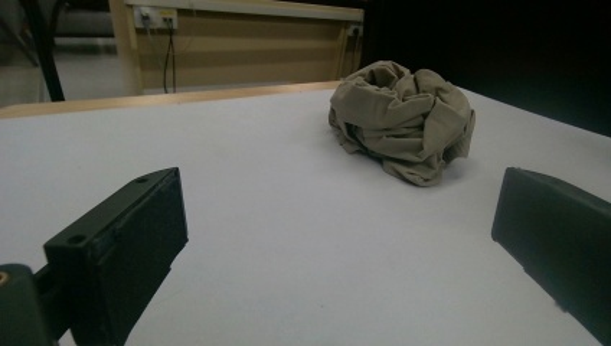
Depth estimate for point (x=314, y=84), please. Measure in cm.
Close to 66.5 cm.
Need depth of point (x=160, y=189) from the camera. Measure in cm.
The camera is 8.1 cm from point (x=160, y=189).
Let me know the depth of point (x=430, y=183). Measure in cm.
Somewhere near 31.8 cm.
